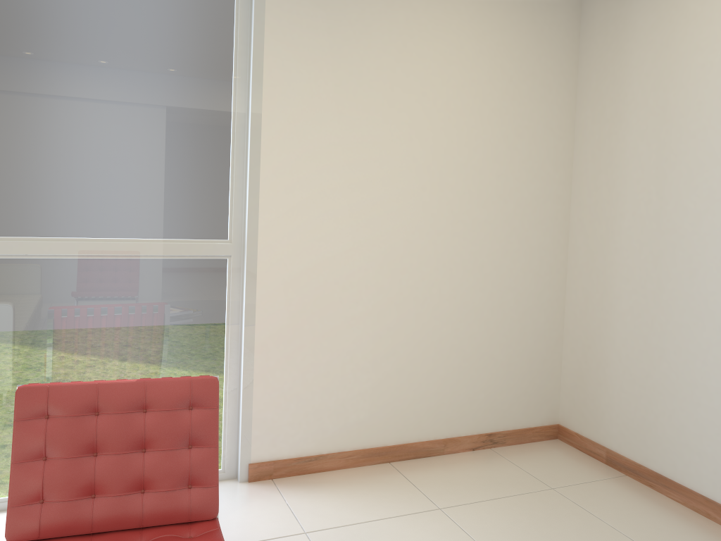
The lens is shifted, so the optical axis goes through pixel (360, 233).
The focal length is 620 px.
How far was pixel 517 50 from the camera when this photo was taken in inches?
150

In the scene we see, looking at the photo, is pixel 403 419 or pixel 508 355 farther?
pixel 508 355

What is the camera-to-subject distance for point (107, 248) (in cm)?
301

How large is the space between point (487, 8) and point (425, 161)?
39.6 inches

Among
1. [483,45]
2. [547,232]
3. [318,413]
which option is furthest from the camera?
[547,232]

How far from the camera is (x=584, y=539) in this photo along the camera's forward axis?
2.85 meters

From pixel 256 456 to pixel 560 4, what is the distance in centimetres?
325

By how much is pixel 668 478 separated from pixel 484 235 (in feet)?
5.38

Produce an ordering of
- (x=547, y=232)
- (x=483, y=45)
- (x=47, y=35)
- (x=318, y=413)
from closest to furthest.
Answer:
1. (x=47, y=35)
2. (x=318, y=413)
3. (x=483, y=45)
4. (x=547, y=232)

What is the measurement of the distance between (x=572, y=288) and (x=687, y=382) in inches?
37.2

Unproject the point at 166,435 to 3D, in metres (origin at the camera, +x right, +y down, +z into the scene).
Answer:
(-0.70, 0.73, 2.26)

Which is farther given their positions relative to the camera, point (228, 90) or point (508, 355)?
point (508, 355)

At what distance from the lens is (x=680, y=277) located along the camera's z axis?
3.28 metres

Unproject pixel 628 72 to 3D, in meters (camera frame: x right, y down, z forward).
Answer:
(1.56, -0.94, 3.62)

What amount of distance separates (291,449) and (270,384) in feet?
1.29

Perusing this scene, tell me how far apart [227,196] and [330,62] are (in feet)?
2.97

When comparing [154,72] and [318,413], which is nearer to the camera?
[154,72]

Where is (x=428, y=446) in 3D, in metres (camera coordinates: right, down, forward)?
(0.40, 1.27, 3.71)

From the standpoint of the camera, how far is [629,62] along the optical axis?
3.62 metres

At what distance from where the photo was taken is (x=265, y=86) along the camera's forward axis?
10.6 feet

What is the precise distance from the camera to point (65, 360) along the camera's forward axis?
9.77 ft

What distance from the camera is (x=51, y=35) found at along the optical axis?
9.44 feet

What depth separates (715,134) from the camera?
3.11 meters
